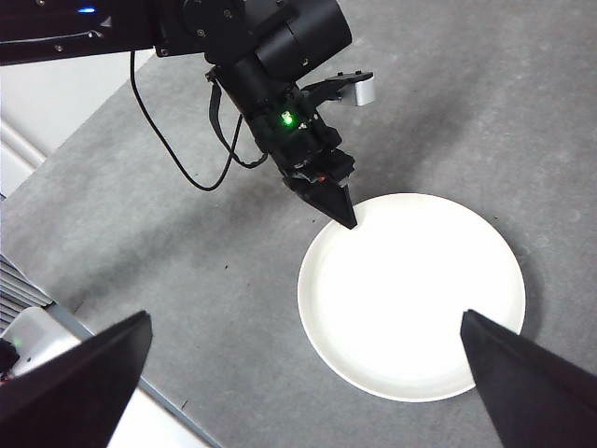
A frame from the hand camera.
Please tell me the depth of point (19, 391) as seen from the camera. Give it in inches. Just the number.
3.1
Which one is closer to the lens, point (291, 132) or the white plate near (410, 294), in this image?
point (291, 132)
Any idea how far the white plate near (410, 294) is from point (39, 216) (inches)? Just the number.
23.1
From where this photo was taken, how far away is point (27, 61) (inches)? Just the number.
10.3
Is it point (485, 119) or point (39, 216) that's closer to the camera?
point (485, 119)
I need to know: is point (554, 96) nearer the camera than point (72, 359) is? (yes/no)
no
